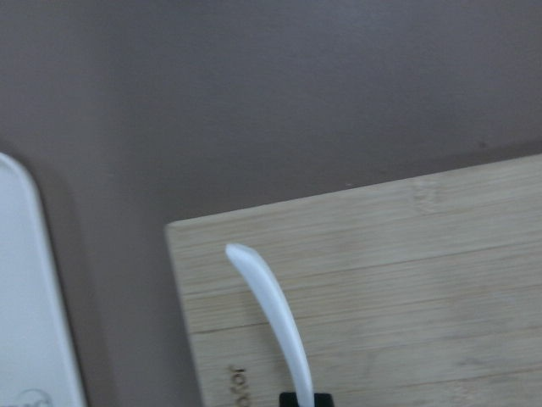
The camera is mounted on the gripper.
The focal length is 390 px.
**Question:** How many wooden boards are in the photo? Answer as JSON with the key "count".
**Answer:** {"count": 1}

**Question:** Give me the range from the camera to pixel (524, 161). Round it. Tell me briefly.
**Answer:** Somewhere near 20 centimeters.

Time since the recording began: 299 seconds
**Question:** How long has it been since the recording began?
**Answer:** 299 seconds

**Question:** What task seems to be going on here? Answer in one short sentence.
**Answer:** A gripper seems to be holding a white curved utensil over a wooden board.

**Question:** Range to the spot seen at (277, 319)? Round it. Tell me briefly.
**Answer:** Its depth is about 20 centimeters.

**Question:** Please determine whether pixel (407, 245) is closer to the camera than pixel (42, 172). Answer yes or no.
**Answer:** Yes

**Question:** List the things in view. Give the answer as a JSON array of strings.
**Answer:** ["wooden board", "white curved utensil", "white object with a rounded corner", "grey surface"]

